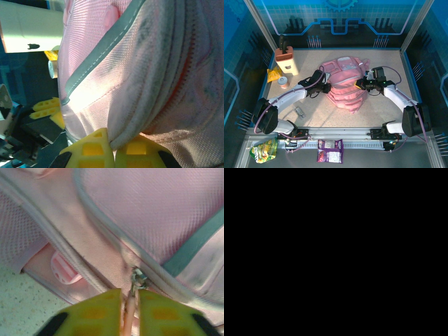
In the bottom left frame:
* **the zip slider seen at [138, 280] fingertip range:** 1 centimetre.
